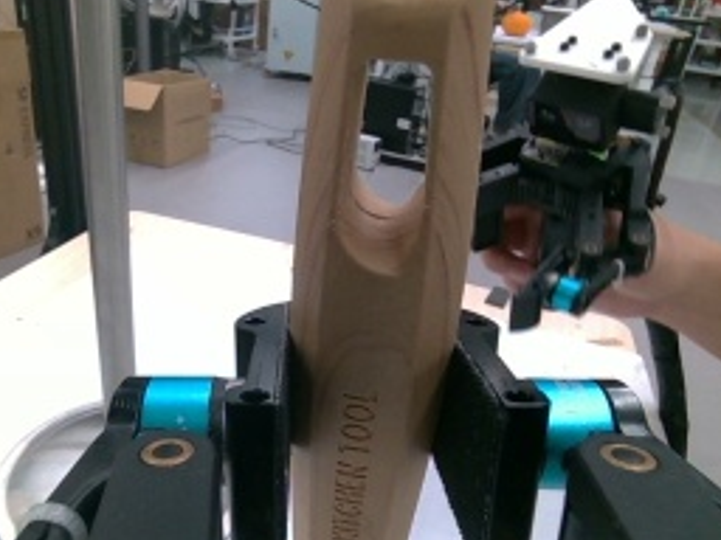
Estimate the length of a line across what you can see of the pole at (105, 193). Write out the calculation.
Actual span: about 1.9 cm
Endpoints: (83, 195), (128, 193)
Apparent span = sqrt((128 - 83)^2 + (195 - 193)^2) = 45 px
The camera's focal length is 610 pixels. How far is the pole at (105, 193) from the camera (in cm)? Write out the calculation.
Distance = focal length * actual span / apparent span = 610 * 1.9 / 45 = 25.8 cm
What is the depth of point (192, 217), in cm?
229.8
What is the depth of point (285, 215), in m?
2.403
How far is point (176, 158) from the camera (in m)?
2.819
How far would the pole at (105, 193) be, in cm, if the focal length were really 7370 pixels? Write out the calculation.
Distance = focal length * actual span / apparent span = 7370 * 1.9 / 45 = 311.2 cm
